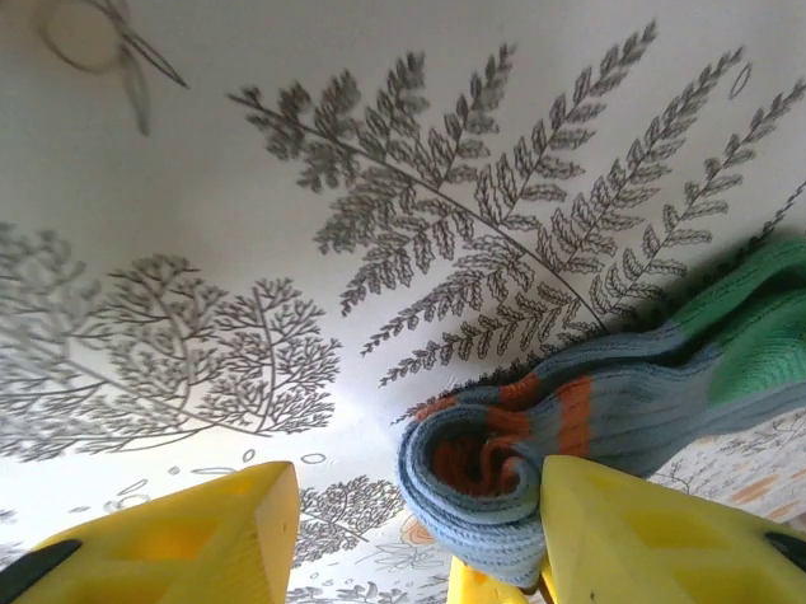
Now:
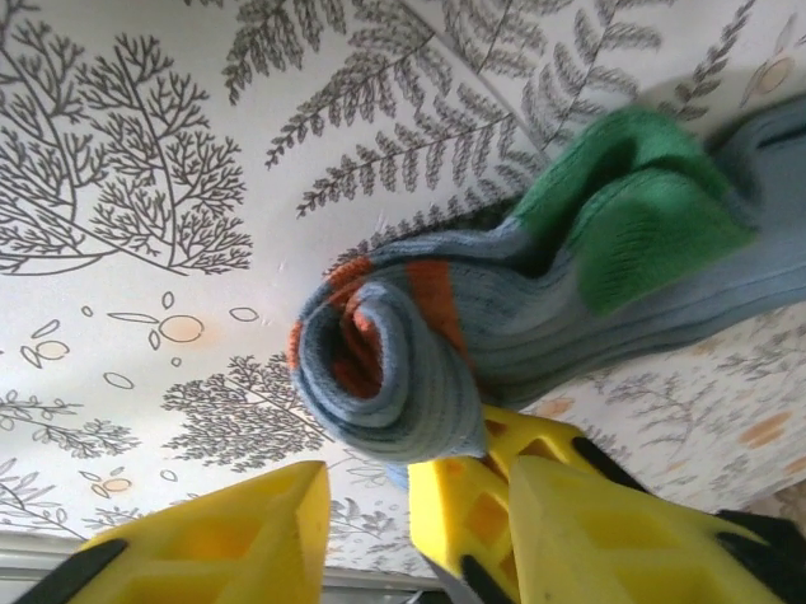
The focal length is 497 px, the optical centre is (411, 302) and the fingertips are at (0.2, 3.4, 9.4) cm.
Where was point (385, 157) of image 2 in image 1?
[465, 338]
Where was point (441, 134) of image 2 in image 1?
[517, 317]
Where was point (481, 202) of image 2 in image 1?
[539, 359]
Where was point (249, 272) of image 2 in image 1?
[326, 429]
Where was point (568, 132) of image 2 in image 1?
[623, 305]
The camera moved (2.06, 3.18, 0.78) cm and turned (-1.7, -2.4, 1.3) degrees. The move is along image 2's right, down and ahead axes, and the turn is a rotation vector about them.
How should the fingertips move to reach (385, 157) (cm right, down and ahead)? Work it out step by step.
Same point in image 1: (465, 338)
Lens distortion: small
With the camera's turn undone = (465, 338) rotated by (1.7, 2.4, -1.3) degrees = (487, 322)
Parallax in y = 322 - 157 = 165 px
Pixels from centre = 322 - 302 = 20 px
Depth = (focal length * move down - pixels from centre * move ahead) / parallax = (497 * 3.18 - 20 * 0.78) / 165 = (1580.46 - 15.6) / 165 = 1564.86 / 165 = 9.5 cm
Right of the camera = (x - centre x) * depth / focal length = (385 - 411) * 9.5 / 497 = -0.5 cm
Down from the camera = (y - centre y) * depth / focal length = (157 - 302) * 9.5 / 497 = -2.8 cm
From the fingertips = (right, down, depth) - fingertips = (-0.5, -2.8, 9.5) - (0.2, 3.4, 9.4) = (-0.7, -6.2, 0.1) cm
Would closing now pinch that exact spot? no
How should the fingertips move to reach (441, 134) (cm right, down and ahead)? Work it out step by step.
Same point in image 1: (517, 317)
Lens distortion: small
With the camera's turn undone = (517, 317) rotated by (1.7, 2.4, -1.3) degrees = (539, 300)
Parallax in y = 300 - 134 = 166 px
Pixels from centre = 300 - 302 = -2 px
Depth = (focal length * move down - pixels from centre * move ahead) / parallax = (497 * 3.18 - (-2) * 0.78) / 166 = (1580.46 - (-1.56)) / 166 = 1582.02 / 166 = 9.5 cm
Right of the camera = (x - centre x) * depth / focal length = (441 - 411) * 9.5 / 497 = 0.6 cm
Down from the camera = (y - centre y) * depth / focal length = (134 - 302) * 9.5 / 497 = -3.2 cm
From the fingertips = (right, down, depth) - fingertips = (0.6, -3.2, 9.5) - (0.2, 3.4, 9.4) = (0.4, -6.6, 0.1) cm
Would closing now pinch that exact spot? no
